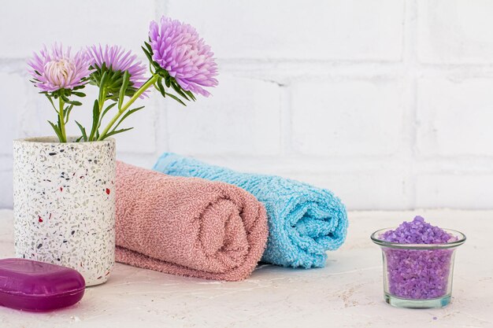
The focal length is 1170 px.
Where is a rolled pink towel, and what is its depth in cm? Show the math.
Location: (187, 225)
Edges: (117, 206), (264, 245)
Size in the image = √((264 − 117)² + (245 − 206)²) = 152 px
Physical size ≈ 12.5 cm
Distance from the camera = focal length × physical size ÷ size in the image = 1170 × 12.5 ÷ 152 = 96.2 cm
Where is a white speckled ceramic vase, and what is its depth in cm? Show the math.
Location: (65, 204)
Edges: (50, 137), (86, 285)
Size in the image = √((86 − 50)² + (285 − 137)²) = 152 px
Physical size ≈ 12.0 cm
Distance from the camera = focal length × physical size ÷ size in the image = 1170 × 12.0 ÷ 152 = 92.4 cm
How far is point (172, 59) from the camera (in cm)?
89.1
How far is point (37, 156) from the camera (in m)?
0.91
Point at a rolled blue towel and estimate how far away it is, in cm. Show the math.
Location: (284, 208)
Edges: (164, 152), (341, 244)
Size in the image = √((341 − 164)² + (244 − 152)²) = 199 px
Physical size ≈ 16.8 cm
Distance from the camera = focal length × physical size ÷ size in the image = 1170 × 16.8 ÷ 199 = 98.8 cm
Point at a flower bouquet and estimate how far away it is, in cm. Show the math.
Location: (89, 156)
Edges: (30, 257), (162, 19)
Size in the image = √((162 − 30)² + (257 − 19)²) = 272 px
Physical size ≈ 21.4 cm
Distance from the camera = focal length × physical size ÷ size in the image = 1170 × 21.4 ÷ 272 = 92.1 cm
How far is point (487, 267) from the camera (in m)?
1.00
